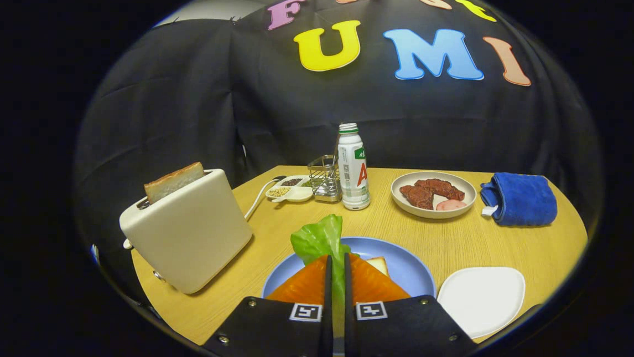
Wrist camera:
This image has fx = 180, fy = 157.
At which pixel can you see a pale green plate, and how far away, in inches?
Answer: no pale green plate in this image
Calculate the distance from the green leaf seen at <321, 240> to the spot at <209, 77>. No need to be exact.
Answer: approx. 45 in
